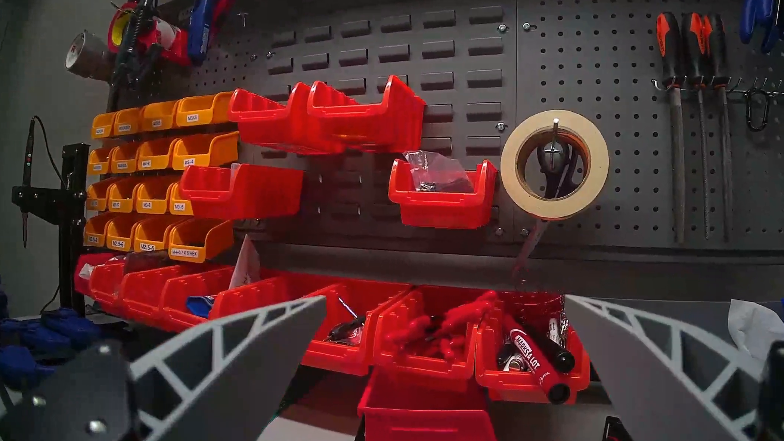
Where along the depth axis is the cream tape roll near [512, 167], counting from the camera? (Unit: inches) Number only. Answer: 15.9
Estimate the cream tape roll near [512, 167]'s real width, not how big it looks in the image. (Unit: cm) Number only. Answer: 11.5
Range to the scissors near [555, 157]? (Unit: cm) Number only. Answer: 45.0
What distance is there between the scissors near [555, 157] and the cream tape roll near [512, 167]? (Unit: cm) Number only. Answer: 8.0
